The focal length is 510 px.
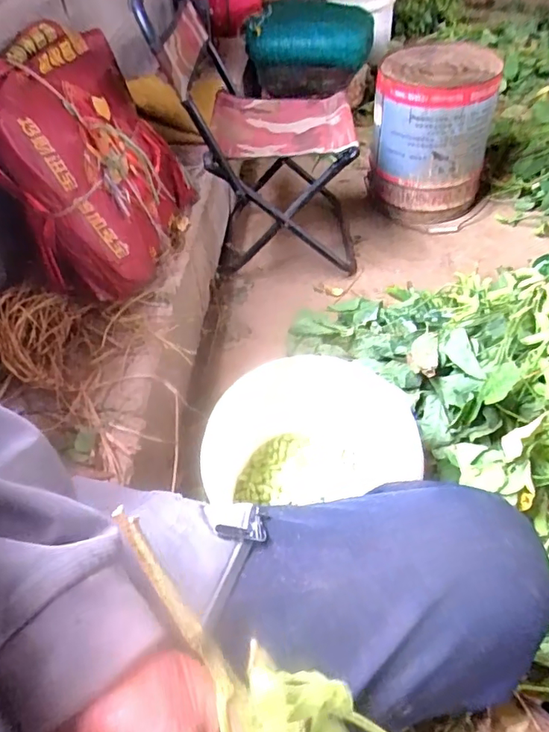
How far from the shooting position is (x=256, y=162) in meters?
1.572

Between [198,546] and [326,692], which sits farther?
[198,546]

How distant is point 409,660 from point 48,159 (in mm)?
738

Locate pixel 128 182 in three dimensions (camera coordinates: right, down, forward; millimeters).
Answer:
(-249, -314, 868)

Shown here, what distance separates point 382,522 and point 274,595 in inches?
3.22

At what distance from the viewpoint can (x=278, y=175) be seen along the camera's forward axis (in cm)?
154.8

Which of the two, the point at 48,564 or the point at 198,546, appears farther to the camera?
the point at 198,546

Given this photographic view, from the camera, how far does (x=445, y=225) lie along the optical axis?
54.78 inches

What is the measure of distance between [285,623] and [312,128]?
1.081m

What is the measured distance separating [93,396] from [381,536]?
54.9 centimetres

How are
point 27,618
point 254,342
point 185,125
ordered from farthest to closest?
point 185,125
point 254,342
point 27,618

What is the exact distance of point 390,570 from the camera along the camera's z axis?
0.990ft

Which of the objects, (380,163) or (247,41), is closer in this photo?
(380,163)

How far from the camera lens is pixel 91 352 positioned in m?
0.793

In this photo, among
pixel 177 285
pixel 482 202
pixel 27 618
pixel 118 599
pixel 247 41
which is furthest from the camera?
pixel 247 41

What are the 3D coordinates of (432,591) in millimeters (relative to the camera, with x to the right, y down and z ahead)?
(92, 131, 295)

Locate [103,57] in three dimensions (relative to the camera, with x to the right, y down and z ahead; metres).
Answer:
(-0.307, -0.555, 0.912)

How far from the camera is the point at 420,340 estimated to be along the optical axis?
0.743 meters

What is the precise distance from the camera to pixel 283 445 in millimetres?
802

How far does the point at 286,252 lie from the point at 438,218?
1.482ft

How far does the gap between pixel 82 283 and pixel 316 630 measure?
67.2 cm

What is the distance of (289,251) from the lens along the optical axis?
126.9 centimetres

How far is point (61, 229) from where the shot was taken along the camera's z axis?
75.3 cm
